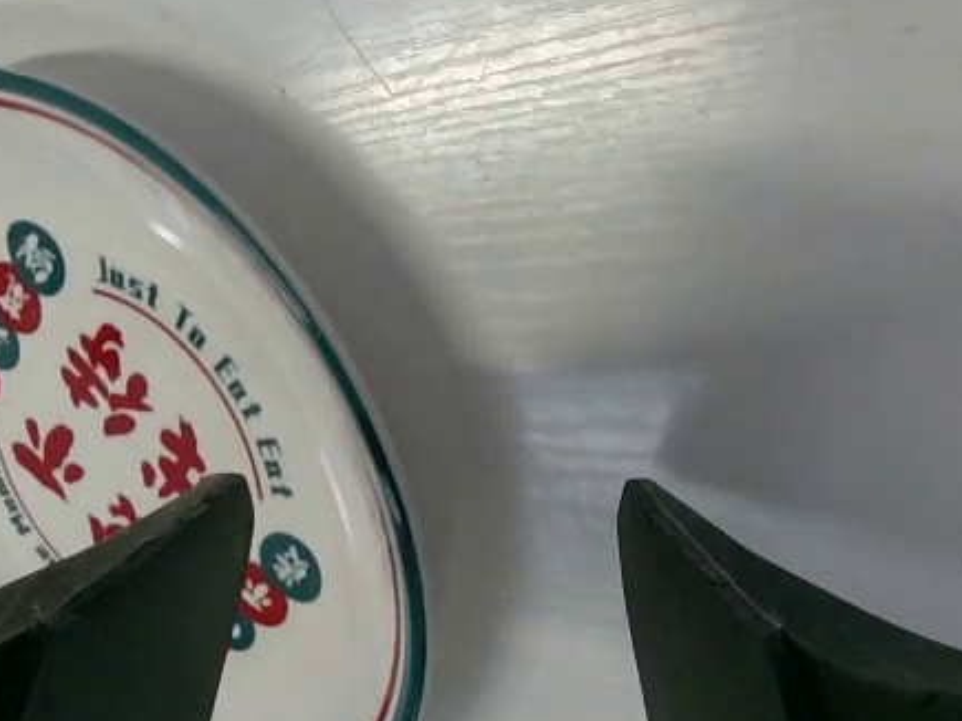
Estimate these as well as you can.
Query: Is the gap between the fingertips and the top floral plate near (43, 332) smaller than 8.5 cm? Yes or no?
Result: No.
